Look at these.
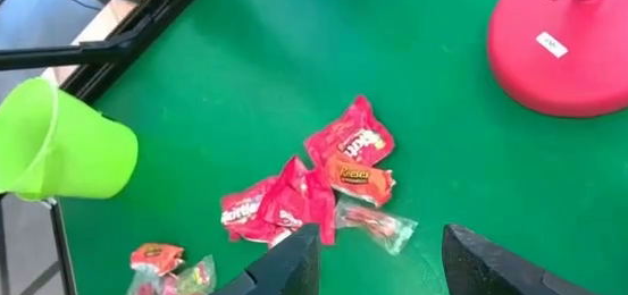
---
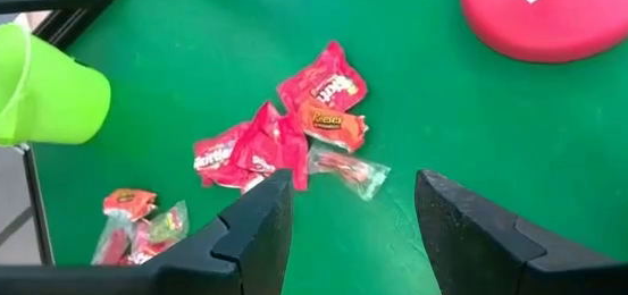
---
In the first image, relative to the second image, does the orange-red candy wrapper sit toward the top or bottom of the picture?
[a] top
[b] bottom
[b]
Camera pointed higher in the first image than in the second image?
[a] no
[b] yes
[b]
